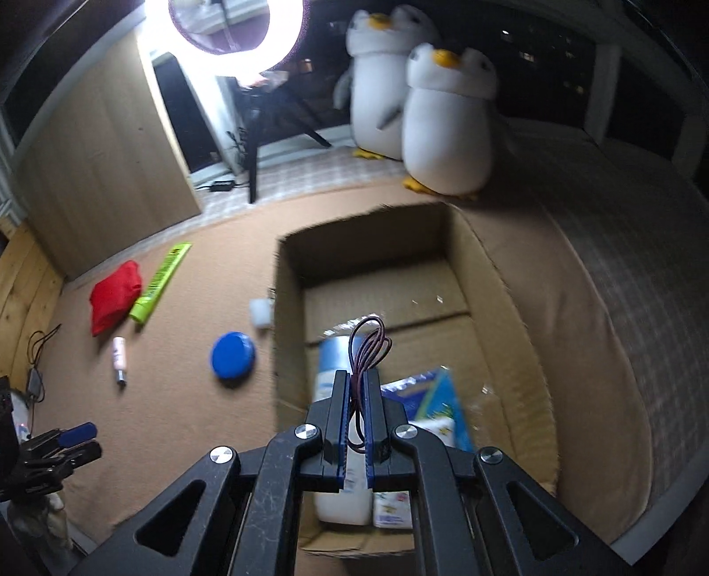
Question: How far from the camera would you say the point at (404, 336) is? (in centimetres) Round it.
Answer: 24

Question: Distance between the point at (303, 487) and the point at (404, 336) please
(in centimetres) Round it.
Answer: 19

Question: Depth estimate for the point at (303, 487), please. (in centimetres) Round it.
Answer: 7

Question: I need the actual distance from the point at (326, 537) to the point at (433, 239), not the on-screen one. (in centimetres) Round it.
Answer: 29

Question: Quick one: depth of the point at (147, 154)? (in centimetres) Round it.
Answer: 32

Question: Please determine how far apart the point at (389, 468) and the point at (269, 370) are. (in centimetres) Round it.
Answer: 20

